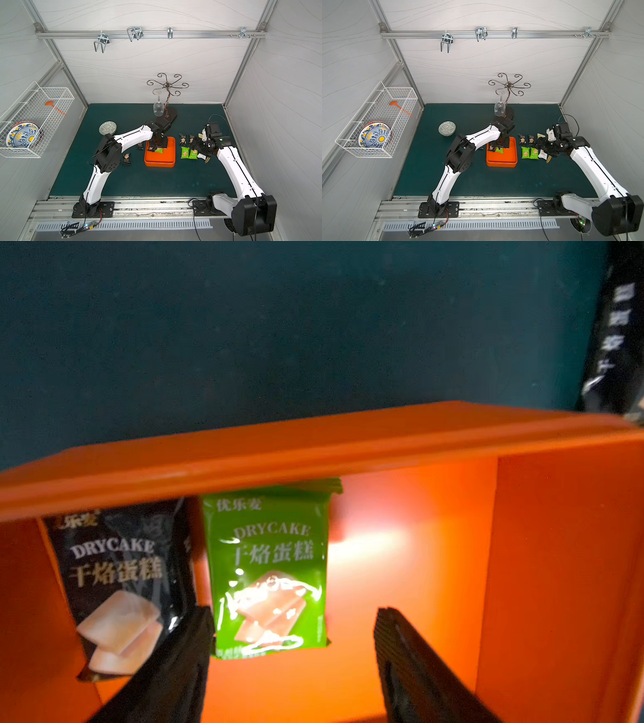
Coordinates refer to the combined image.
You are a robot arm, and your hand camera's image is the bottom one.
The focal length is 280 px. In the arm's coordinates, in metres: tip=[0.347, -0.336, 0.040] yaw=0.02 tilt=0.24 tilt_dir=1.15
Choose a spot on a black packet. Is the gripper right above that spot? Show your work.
Black packet: pixel (121, 592)
Going straight down, the gripper lands at: (293, 605)
Gap right in the picture ≈ -0.059 m
Gap up in the picture ≈ 0.010 m
Picture right, in the arm's axes = (cos(yaw), sin(yaw)) = (cos(0.02), sin(0.02)) = (1.000, 0.020)
Picture up, in the arm's axes = (-sin(yaw), cos(yaw)) = (-0.020, 1.000)
Move = gap right × picture right + gap up × picture up = -0.059 × (1.000, 0.020) + 0.010 × (-0.020, 1.000) = (-0.059, 0.009) m
New position = tip + move = (0.347, -0.336) + (-0.059, 0.009) = (0.288, -0.327) m
Distance to move = √((-0.059)² + 0.009²) = 0.060 m
Lined up (within 0.02 m)? 0.060 ≥ 0.02, so no
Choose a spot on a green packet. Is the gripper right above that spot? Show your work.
Green packet: pixel (269, 570)
Going straight down, the gripper lands at: (293, 605)
Gap right in the picture ≈ -0.008 m
Gap up in the picture ≈ 0.014 m
Picture right, in the arm's axes = (cos(yaw), sin(yaw)) = (cos(0.02), sin(0.02)) = (1.000, 0.020)
Picture up, in the arm's axes = (-sin(yaw), cos(yaw)) = (-0.020, 1.000)
Move = gap right × picture right + gap up × picture up = -0.008 × (1.000, 0.020) + 0.014 × (-0.020, 1.000) = (-0.008, 0.014) m
New position = tip + move = (0.347, -0.336) + (-0.008, 0.014) = (0.339, -0.322) m
Distance to move = √((-0.008)² + 0.014²) = 0.016 m
Lined up (within 0.02 m)? 0.016 < 0.02, so yes
